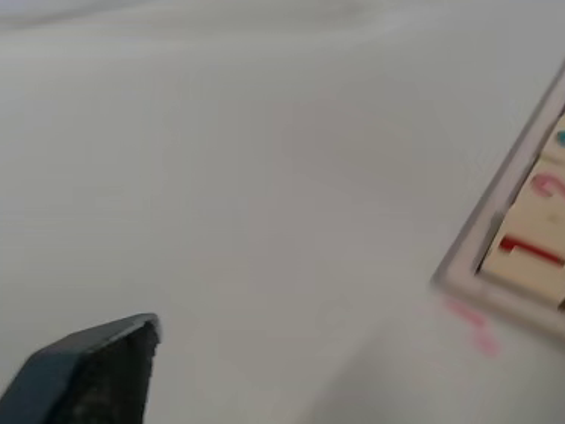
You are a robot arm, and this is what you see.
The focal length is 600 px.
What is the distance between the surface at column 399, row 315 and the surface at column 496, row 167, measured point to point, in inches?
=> 4
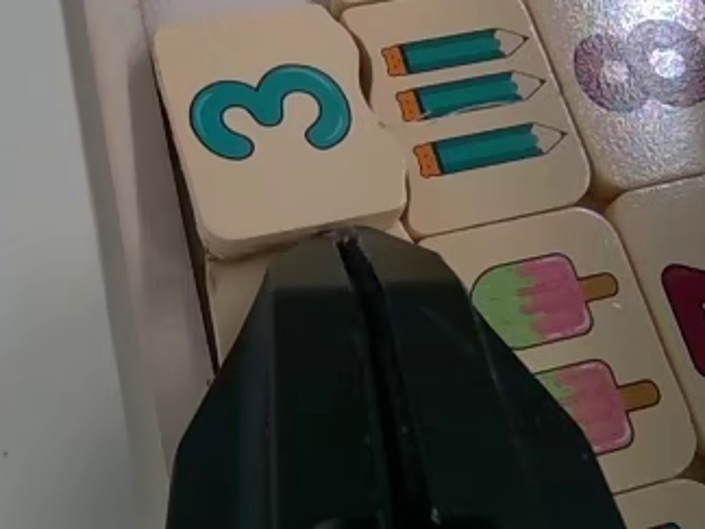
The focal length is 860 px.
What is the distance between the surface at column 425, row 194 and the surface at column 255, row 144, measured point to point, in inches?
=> 1
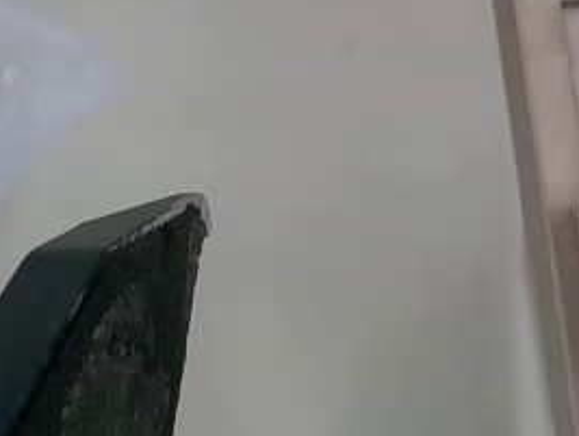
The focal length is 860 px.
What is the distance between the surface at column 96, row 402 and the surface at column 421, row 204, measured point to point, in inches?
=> 3
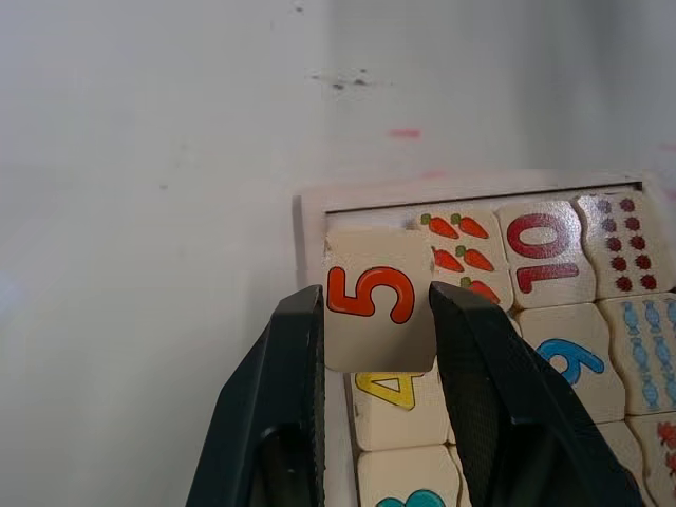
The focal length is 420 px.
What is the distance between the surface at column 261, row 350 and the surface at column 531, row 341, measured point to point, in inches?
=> 4
